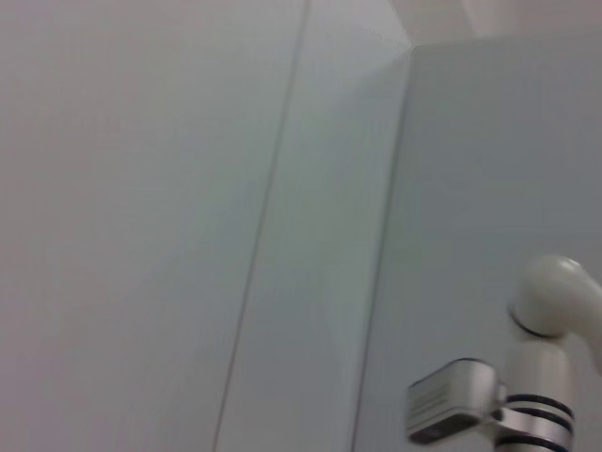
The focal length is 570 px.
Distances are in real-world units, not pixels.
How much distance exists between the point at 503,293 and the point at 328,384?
30.6 centimetres

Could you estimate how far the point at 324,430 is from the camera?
33.17 inches

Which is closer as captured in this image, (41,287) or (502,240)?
(41,287)

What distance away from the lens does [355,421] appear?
3.059ft

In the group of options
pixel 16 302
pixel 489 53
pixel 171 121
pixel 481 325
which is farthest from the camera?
pixel 489 53

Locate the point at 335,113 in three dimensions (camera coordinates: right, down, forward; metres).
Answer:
(0.059, -0.169, 0.836)

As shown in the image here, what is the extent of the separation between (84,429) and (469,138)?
774mm

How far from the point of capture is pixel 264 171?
0.683m

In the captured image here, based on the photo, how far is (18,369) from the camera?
16.39 inches

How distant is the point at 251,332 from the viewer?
673mm

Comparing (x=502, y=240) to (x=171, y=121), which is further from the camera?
(x=502, y=240)

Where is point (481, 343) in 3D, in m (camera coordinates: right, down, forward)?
(0.287, 0.176, 0.887)

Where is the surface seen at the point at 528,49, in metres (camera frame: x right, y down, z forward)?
(0.404, -0.311, 1.001)

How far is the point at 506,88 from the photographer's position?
39.17 inches

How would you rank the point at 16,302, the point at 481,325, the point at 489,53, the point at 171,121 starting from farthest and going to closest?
the point at 489,53 → the point at 481,325 → the point at 171,121 → the point at 16,302

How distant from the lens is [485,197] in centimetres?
95.1

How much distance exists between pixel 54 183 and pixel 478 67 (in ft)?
2.694

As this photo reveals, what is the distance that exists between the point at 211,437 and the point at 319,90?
466 mm

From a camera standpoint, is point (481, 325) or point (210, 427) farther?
point (481, 325)

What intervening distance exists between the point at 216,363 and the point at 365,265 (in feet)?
1.303

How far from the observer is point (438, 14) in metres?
1.454

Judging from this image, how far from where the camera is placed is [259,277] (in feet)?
2.238

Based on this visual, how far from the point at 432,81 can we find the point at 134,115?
2.296 ft
